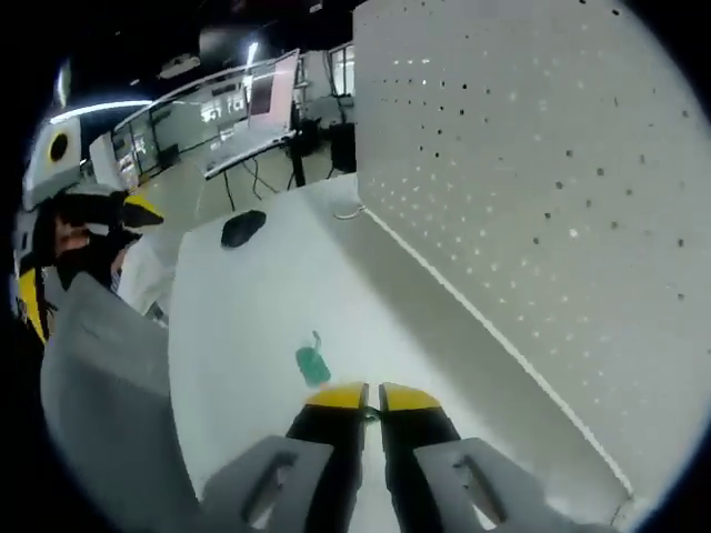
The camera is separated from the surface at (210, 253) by 35.6cm.
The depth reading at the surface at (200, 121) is 344.9cm.
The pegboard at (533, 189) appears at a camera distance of 14.0cm.
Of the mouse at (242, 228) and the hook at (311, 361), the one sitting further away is the mouse.
